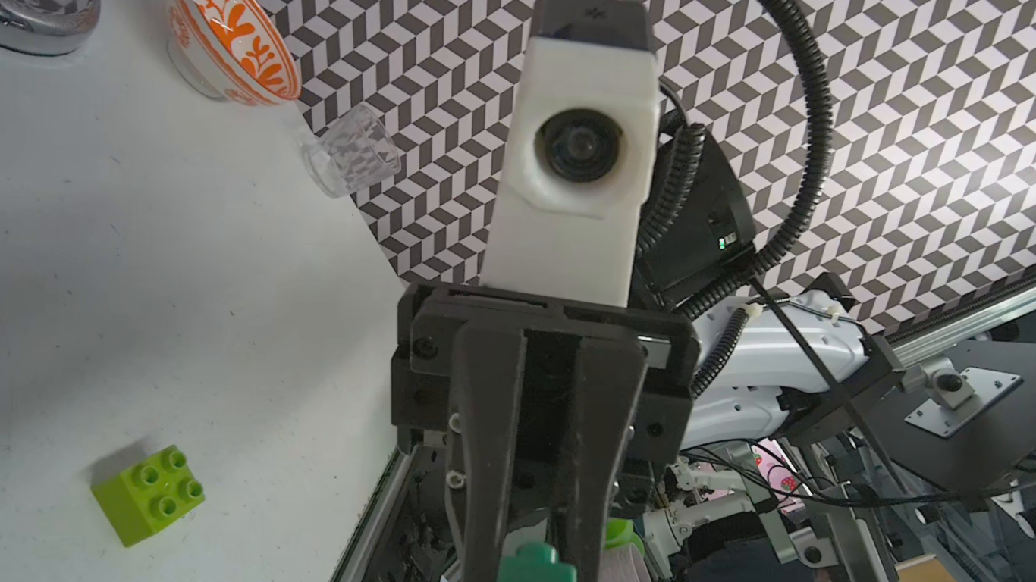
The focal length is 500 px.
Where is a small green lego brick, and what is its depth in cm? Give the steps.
Position in the image: (152, 492)
Edge pixels: (135, 465), (167, 525)
Size in the image = sqrt((167 - 135)^2 + (525 - 465)^2) = 68 px
Actual size: about 3.1 cm
Distance from the camera = focal length * actual size / size in the image = 500 * 3.1 / 68 = 22.8 cm
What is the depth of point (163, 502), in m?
0.242
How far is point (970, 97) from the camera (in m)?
0.582
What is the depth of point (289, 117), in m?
0.573
